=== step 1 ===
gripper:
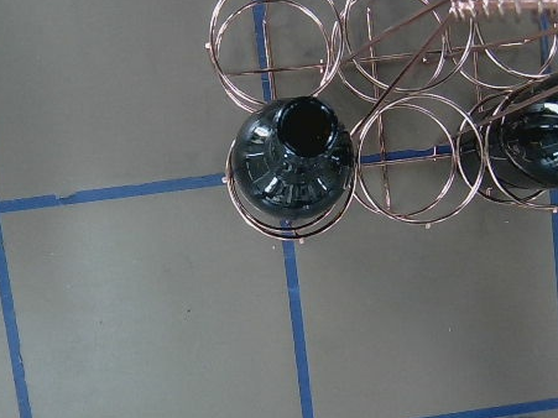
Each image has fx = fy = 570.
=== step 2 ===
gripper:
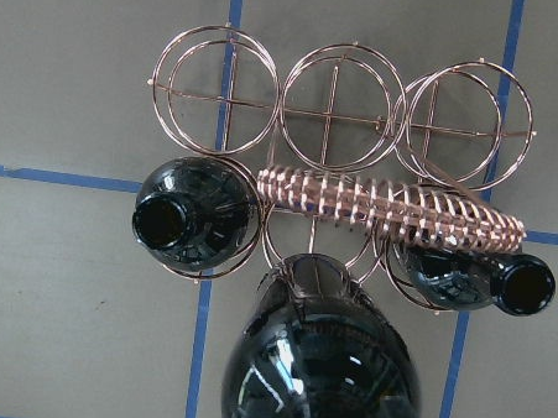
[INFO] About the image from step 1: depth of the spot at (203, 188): 49 centimeters
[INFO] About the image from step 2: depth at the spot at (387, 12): 49 centimeters
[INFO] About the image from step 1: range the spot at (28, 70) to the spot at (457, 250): 39 centimeters
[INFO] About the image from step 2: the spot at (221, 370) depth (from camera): 53 centimeters
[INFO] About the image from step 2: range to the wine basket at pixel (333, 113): 50 centimeters
